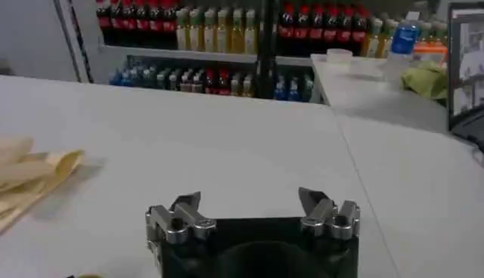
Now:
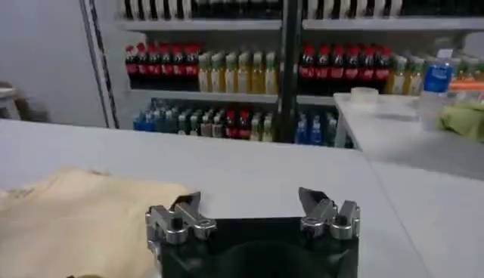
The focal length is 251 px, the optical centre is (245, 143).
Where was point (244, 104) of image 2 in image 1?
[224, 64]
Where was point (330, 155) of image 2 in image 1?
[303, 110]
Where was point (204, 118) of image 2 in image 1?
[183, 77]
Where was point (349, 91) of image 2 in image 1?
[325, 53]
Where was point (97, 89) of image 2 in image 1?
[67, 44]
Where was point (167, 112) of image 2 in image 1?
[145, 71]
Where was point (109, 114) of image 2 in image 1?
[82, 72]
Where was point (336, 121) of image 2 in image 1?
[312, 82]
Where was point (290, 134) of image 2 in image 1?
[269, 93]
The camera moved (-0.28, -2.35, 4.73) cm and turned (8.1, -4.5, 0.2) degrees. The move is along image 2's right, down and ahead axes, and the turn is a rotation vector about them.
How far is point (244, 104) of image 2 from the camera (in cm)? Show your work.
Match in image 1: (224, 64)
Lens distortion: small
Corrected for the turn = (224, 64) rotated by (-8.1, 4.5, -0.2) degrees = (244, 102)
Parallax in y = 102 - 104 = -2 px, too small to triangulate
Depth by eye: about 152.9 cm
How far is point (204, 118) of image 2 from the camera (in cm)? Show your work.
Match in image 1: (183, 77)
Lens distortion: small
Corrected for the turn = (183, 77) rotated by (-8.1, 4.5, -0.2) degrees = (205, 115)
Parallax in y = 115 - 118 = -3 px, too small to triangulate
Depth by eye: about 144.5 cm
